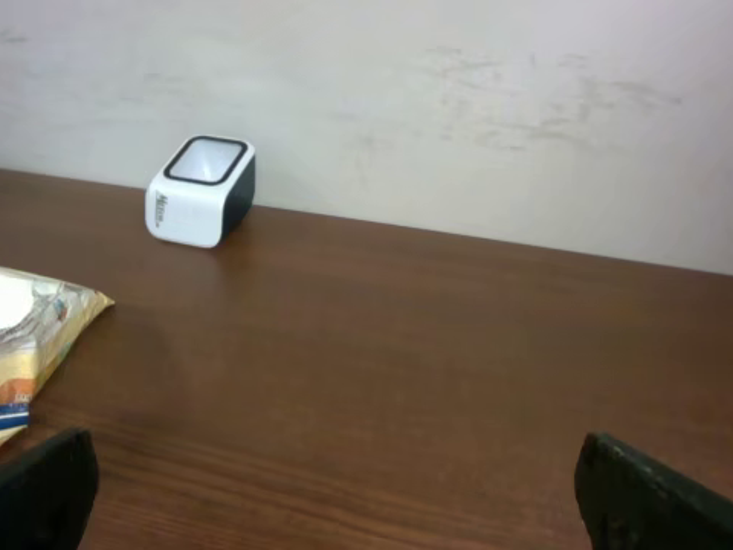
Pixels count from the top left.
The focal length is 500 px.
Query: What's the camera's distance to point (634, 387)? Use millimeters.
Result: 409 millimeters.
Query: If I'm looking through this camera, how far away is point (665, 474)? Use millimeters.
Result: 76 millimeters.
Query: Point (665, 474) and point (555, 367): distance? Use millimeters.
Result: 362 millimeters.
